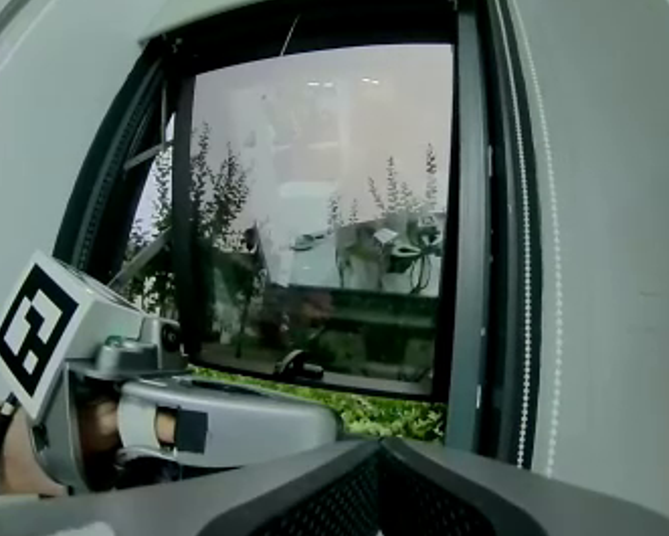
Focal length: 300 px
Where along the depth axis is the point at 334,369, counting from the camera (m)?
0.644 metres from the camera.
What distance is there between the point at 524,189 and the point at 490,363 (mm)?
Straight line: 190 millimetres.
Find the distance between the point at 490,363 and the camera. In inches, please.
I'd say 11.3 inches.
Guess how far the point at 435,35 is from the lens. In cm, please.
The camera is 50.6 centimetres from the point at 435,35.
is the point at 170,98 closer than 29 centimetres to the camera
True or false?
false
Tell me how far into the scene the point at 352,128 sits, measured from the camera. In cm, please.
Estimated at 58.2 centimetres.
